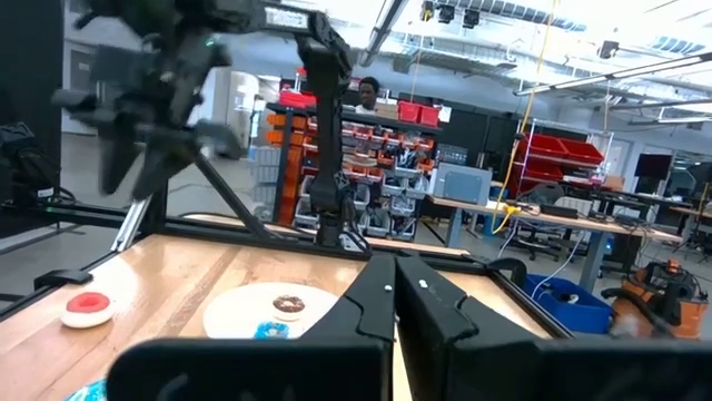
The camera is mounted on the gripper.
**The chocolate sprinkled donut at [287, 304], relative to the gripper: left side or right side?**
Left.

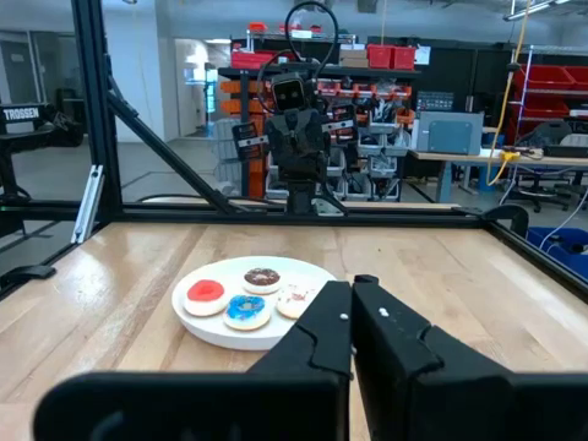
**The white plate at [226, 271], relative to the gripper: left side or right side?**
Left.

